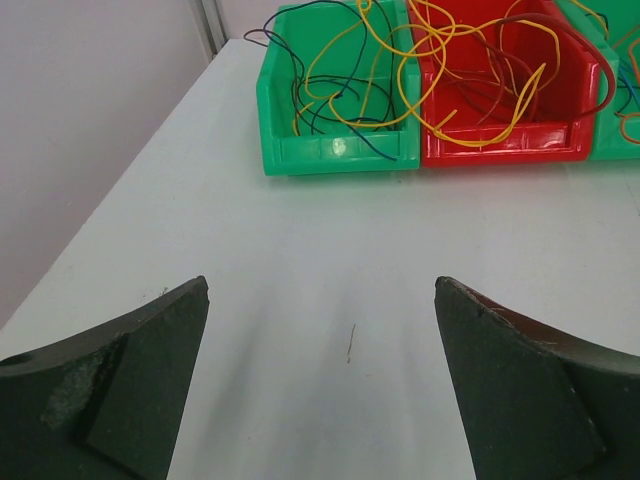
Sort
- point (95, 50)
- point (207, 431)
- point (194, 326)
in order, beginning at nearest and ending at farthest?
point (194, 326)
point (207, 431)
point (95, 50)

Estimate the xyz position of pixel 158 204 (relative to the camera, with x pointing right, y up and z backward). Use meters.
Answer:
(-0.143, 0.033, -0.336)

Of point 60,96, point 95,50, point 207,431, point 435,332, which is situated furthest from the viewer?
point 95,50

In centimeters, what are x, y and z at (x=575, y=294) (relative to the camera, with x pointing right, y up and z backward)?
(16.1, -3.3, -24.7)

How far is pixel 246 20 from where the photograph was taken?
1.733ft

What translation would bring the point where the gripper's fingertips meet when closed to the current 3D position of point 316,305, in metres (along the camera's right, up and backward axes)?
(-0.003, -0.024, -0.110)

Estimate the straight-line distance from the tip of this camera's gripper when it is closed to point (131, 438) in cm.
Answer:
7.8

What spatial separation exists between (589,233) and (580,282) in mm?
46

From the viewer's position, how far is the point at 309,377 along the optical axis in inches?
9.05

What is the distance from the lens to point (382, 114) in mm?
380

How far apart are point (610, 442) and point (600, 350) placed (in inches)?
1.03

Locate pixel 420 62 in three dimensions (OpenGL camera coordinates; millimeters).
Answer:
(72, 133, -287)

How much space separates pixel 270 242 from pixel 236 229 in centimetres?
3.2

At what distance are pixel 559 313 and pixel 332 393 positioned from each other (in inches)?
5.84

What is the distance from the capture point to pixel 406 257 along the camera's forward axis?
27.7 cm

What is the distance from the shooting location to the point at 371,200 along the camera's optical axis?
315 mm

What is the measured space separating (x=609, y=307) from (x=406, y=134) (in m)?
0.174

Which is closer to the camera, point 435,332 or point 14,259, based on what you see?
point 435,332

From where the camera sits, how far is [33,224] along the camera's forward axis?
1.093 feet

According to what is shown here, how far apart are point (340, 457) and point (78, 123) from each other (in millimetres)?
366

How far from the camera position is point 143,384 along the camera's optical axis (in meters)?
0.098

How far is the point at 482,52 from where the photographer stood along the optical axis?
0.391m

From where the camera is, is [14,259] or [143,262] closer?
[143,262]

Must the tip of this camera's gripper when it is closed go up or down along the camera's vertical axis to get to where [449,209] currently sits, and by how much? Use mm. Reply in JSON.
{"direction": "up", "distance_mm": 44}

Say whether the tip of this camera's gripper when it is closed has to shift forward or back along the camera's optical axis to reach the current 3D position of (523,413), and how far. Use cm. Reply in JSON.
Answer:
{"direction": "back", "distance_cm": 6.5}

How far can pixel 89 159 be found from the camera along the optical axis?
382 millimetres

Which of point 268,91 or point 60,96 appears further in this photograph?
point 60,96
